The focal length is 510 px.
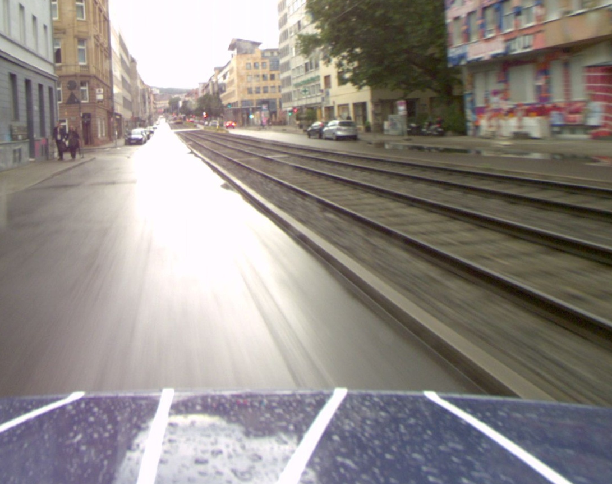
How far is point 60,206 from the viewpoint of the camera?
10.4 metres

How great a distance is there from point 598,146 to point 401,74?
1785 cm

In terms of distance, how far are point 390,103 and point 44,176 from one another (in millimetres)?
37922

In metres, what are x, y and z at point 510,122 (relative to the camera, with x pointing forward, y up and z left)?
(30.02, 6.55, -10.23)

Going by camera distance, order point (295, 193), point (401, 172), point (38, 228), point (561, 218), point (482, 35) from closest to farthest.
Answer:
point (38, 228)
point (561, 218)
point (295, 193)
point (401, 172)
point (482, 35)

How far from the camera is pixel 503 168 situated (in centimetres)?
1419

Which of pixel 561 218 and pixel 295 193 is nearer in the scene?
pixel 561 218

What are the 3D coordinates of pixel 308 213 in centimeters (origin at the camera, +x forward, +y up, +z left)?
(983, 55, 6)

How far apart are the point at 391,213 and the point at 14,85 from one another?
1679cm

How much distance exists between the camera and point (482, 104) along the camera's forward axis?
33.2 meters

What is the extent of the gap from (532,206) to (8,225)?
883cm

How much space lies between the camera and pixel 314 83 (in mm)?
67811

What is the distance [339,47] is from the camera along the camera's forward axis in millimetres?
39703

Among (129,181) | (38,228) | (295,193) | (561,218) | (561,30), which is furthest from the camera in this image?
(561,30)

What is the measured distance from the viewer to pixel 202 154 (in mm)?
29739

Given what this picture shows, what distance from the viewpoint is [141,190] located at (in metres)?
13.2

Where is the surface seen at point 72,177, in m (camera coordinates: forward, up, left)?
(16.94, 2.12, 8.38)

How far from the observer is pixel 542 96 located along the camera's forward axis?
1118 inches

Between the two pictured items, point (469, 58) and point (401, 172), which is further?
point (469, 58)

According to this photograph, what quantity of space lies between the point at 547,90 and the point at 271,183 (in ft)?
63.8

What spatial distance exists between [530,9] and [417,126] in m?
13.6

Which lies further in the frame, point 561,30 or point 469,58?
point 469,58

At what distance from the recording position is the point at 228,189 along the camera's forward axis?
13272mm
